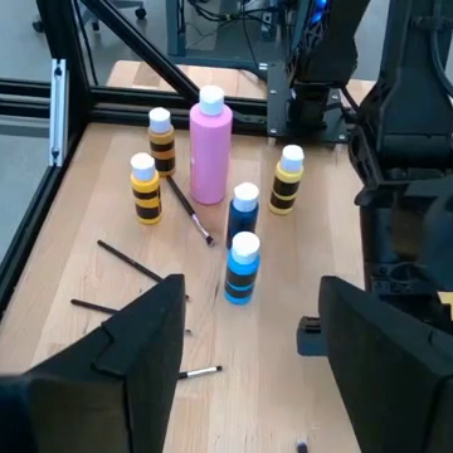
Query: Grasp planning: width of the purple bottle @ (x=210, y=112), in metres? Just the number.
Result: 0.047
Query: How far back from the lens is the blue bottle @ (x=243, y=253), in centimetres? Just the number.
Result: 40.3
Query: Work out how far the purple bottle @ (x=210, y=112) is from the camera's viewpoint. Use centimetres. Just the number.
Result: 45.9
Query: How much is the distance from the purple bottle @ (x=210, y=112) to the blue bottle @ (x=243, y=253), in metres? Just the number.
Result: 0.167
